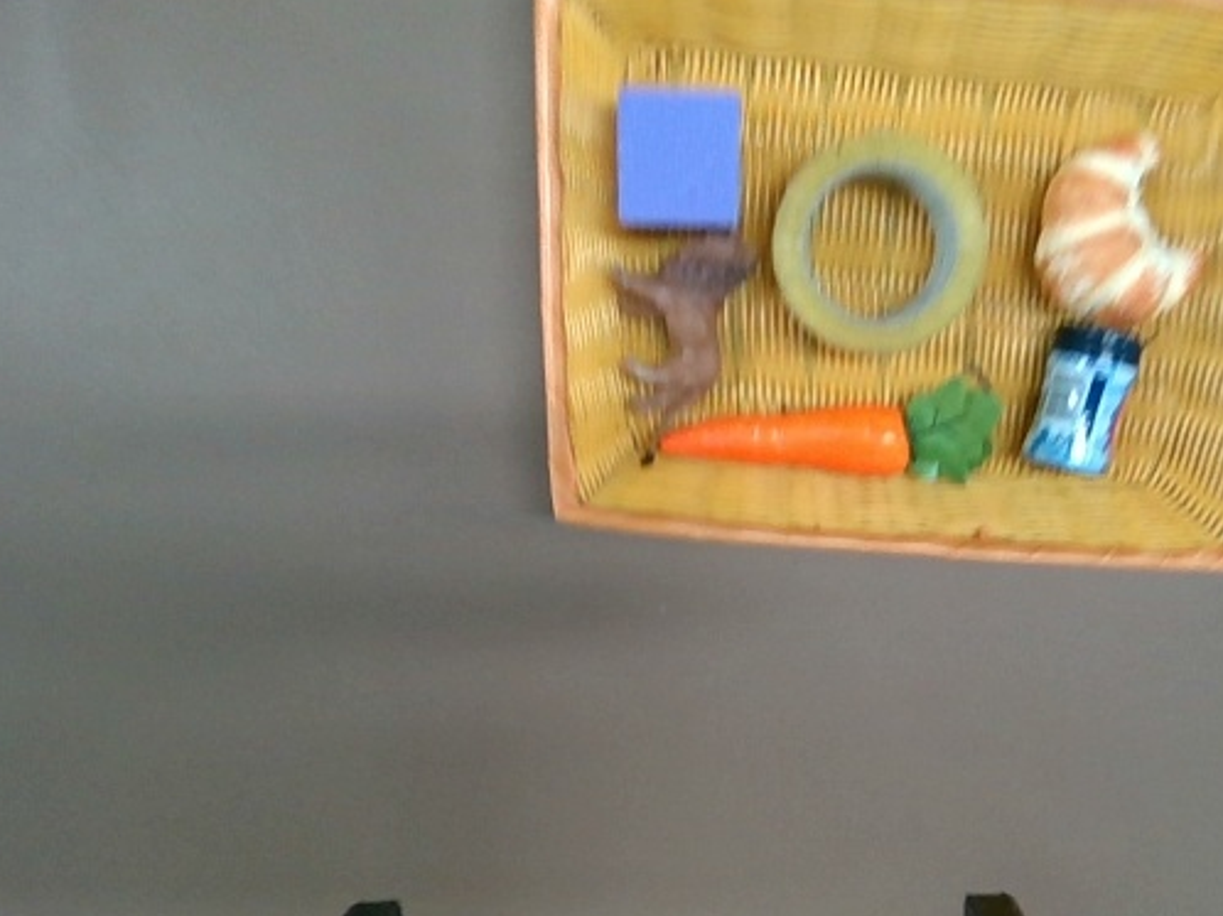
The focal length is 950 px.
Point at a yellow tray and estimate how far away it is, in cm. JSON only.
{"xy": [1010, 69], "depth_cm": 50.0}
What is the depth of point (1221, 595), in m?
0.595
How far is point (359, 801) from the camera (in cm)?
62.9
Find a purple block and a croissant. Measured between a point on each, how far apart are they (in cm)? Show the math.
Purple block: pixel (679, 133), depth ≈ 45.9 cm
Croissant: pixel (1103, 261), depth ≈ 49.7 cm
Gap in the image plane ≈ 22.6 cm
Depth gap = 49.7 − 45.9 = 3.8 cm
Total distance = √(gap in the image plane² + depth gap²) = √(22.6² + 3.8²) = 22.9 cm
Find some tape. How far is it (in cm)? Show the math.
Position in the image: (897, 158)
Opposite edges: (879, 133), (879, 349)
Size in pixels = 349 − 133 = 216 px
Real size ≈ 10.9 cm
Distance from the camera = focal length × real size / size in pixels = 950 × 10.9 / 216 = 47.9 cm
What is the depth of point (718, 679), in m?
0.607
